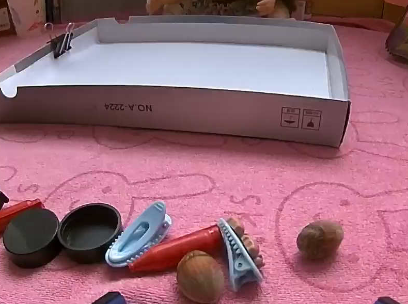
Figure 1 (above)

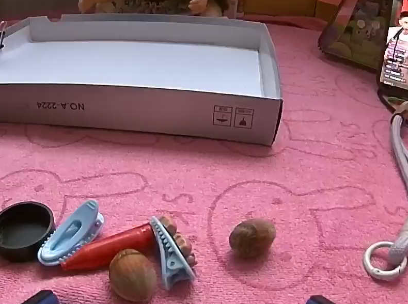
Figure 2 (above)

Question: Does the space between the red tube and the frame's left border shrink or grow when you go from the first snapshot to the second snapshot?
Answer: shrink

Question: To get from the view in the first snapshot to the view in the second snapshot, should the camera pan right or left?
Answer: right

